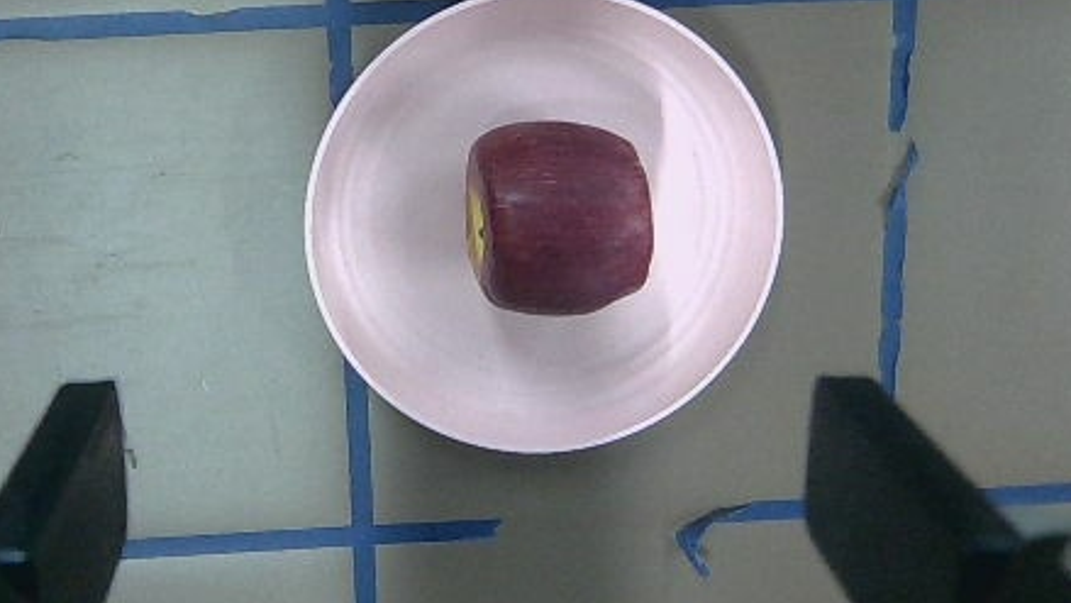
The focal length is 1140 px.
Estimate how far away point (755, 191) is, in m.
0.472
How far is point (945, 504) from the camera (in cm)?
11.2
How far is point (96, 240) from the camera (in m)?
0.491
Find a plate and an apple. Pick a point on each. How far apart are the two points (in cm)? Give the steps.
Plate: at (498, 379), depth ≈ 49.8 cm
Apple: at (559, 211), depth ≈ 41.3 cm
Gap in the image plane ≈ 8.0 cm
Depth gap = 49.8 - 41.3 = 8.5 cm
Distance = √(gap in the image plane² + depth gap²) = √(8.0² + 8.5²) = 11.7 cm
